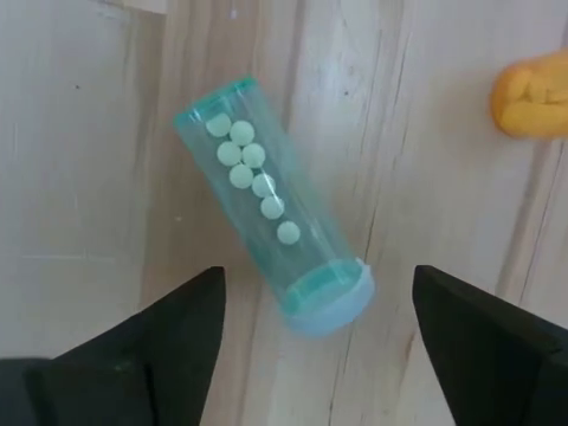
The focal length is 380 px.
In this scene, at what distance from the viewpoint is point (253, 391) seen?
125mm

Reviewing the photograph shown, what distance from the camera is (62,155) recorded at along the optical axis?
10.0 cm

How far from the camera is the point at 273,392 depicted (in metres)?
0.126

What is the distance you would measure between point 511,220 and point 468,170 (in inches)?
0.97

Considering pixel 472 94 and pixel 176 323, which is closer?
pixel 176 323

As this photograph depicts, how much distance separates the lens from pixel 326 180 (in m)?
0.115

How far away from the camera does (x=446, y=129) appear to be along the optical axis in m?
0.119

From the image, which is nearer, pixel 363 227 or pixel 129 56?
pixel 129 56

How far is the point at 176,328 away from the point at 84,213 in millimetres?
50

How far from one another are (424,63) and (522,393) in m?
0.088

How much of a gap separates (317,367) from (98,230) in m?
0.081

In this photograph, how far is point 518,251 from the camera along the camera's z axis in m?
0.133

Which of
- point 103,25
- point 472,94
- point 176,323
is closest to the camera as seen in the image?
point 176,323

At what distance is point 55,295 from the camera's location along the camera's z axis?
10.7 cm

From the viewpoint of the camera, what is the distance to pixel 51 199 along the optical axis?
0.102 meters

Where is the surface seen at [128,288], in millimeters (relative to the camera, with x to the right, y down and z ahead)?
(-46, 22, 110)

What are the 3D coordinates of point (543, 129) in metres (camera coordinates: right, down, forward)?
(0.070, -0.022, 0.105)
